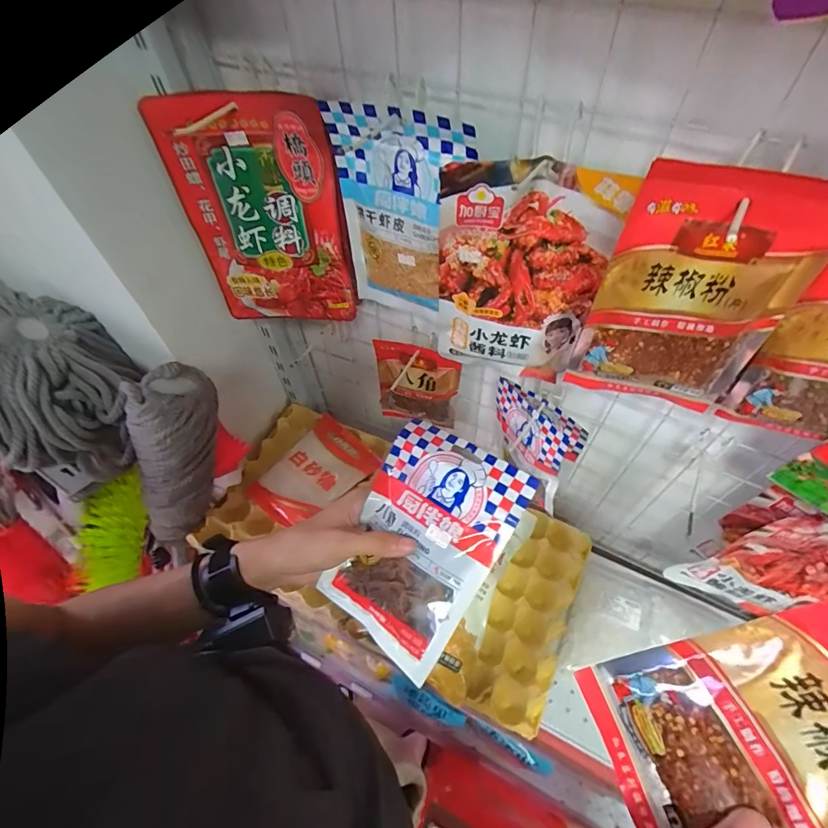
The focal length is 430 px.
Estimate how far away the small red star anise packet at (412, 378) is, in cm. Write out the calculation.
Endpoints: (374, 354), (462, 368)
True size: about 13.6 cm
Size in the image = sqrt((462 - 374)^2 + (368 - 354)^2) = 89 px
Distance = focal length * true size / size in the image = 430 * 13.6 / 89 = 65.7 cm
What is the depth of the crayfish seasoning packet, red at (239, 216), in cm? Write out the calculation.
Endpoints: (248, 92), (248, 319)
True size: about 26.6 cm
Size in the image = 319 - 92 = 227 px
Distance = focal length * true size / size in the image = 430 * 26.6 / 227 = 50.4 cm
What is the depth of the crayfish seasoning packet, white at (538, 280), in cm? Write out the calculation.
Endpoints: (546, 156), (546, 378)
True size: about 22.6 cm
Size in the image = 378 - 156 = 222 px
Distance = focal length * true size / size in the image = 430 * 22.6 / 222 = 43.8 cm
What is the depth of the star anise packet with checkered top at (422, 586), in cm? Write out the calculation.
Endpoints: (504, 460), (391, 661)
True size: about 19.9 cm
Size in the image = sqrt((504 - 391)^2 + (661 - 460)^2) = 231 px
Distance = focal length * true size / size in the image = 430 * 19.9 / 231 = 37.0 cm
